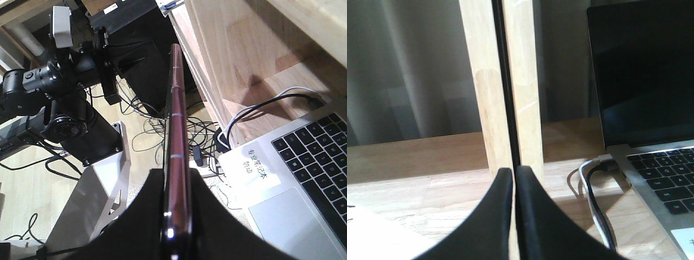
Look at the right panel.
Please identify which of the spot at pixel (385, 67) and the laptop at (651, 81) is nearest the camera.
The laptop at (651, 81).

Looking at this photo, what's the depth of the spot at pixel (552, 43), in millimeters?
535 mm.

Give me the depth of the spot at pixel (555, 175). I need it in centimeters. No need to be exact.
38 cm.

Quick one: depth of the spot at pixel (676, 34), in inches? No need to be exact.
16 in.

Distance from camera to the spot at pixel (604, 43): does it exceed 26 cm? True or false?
True.

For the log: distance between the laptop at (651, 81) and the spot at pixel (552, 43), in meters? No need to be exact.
0.21 m.

